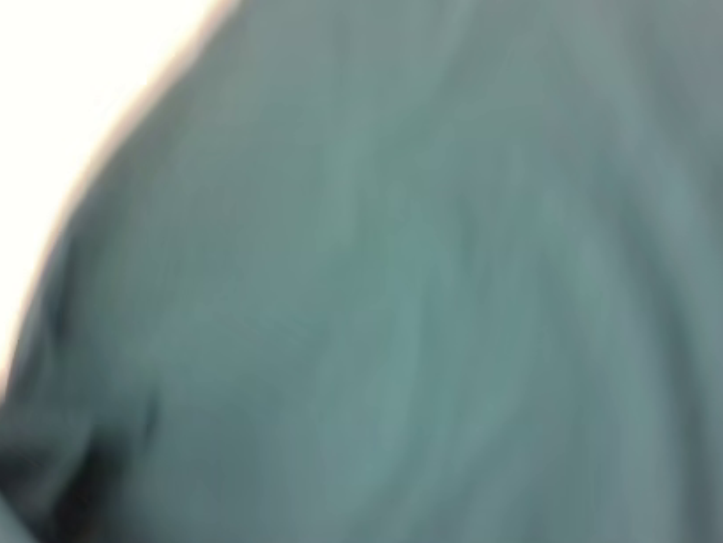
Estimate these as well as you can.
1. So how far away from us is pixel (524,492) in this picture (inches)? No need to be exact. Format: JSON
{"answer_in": 15}
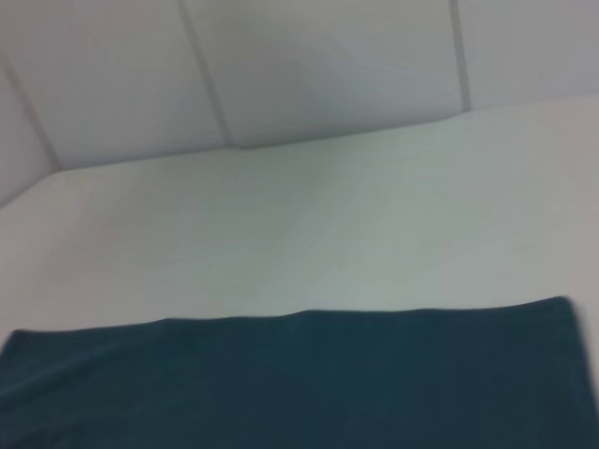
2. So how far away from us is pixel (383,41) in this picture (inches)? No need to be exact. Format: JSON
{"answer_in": 32}
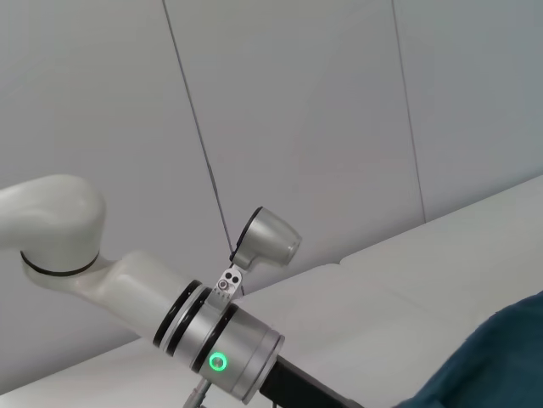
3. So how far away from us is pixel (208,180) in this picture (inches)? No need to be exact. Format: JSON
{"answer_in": 32}
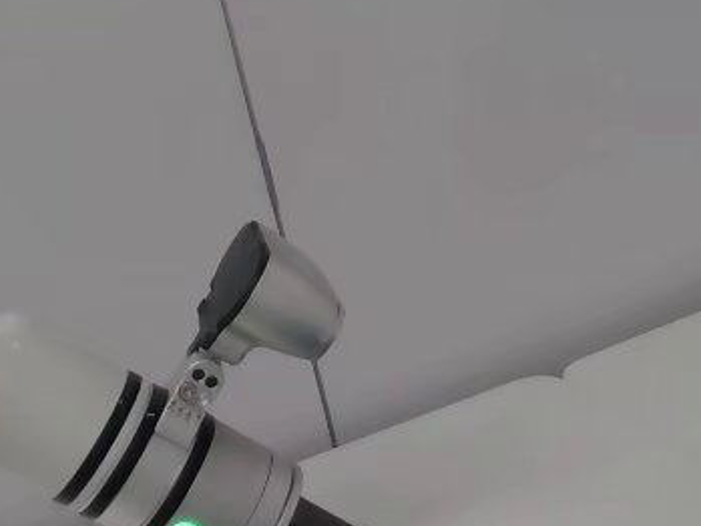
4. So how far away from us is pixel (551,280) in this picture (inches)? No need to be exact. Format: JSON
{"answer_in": 37}
